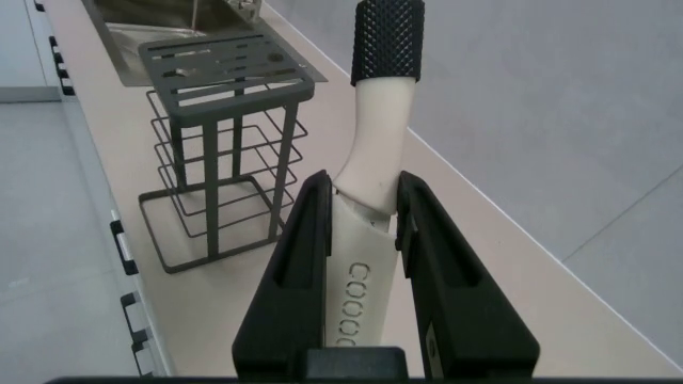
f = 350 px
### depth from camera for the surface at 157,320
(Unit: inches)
12.8 inches

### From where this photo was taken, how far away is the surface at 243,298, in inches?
14.1 inches

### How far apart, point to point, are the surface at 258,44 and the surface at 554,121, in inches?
17.3 inches

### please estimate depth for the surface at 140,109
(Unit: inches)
20.2 inches

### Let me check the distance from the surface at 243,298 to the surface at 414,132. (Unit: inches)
19.7 inches

